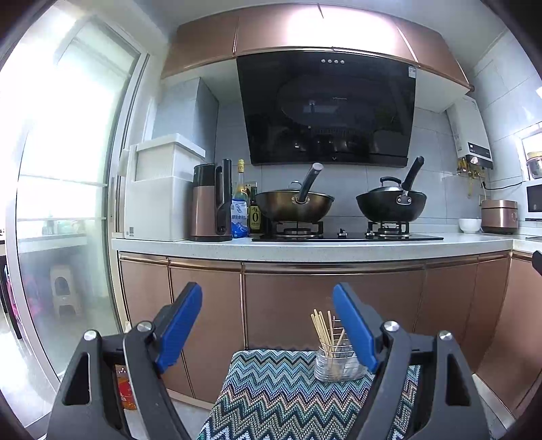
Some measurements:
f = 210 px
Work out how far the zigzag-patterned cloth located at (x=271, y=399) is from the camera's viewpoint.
35.4 cm
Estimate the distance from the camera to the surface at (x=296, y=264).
55.3 cm
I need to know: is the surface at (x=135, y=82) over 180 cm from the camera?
no
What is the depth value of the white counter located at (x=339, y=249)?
52.8 cm
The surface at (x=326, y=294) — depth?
54.6 cm
